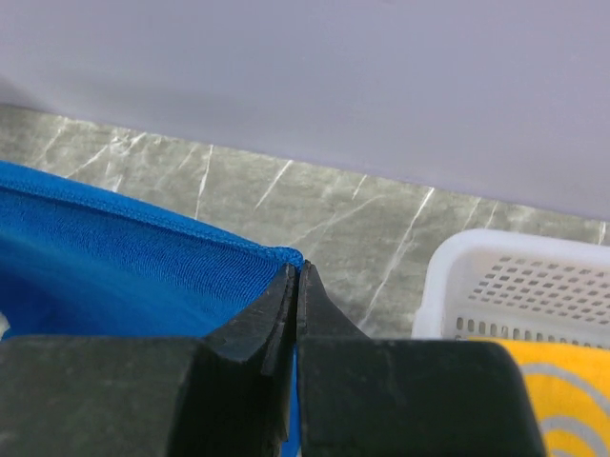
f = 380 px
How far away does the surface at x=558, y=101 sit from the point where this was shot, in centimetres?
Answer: 23.7 cm, roughly.
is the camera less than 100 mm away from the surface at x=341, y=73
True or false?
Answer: false
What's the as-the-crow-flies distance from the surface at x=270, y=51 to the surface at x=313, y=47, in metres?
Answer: roughly 0.035 m
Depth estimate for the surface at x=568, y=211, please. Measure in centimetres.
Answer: It's 35.6 cm away.
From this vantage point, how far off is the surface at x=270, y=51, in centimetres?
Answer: It's 26.6 cm away.
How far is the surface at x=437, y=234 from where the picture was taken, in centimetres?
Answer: The depth is 36.2 cm.
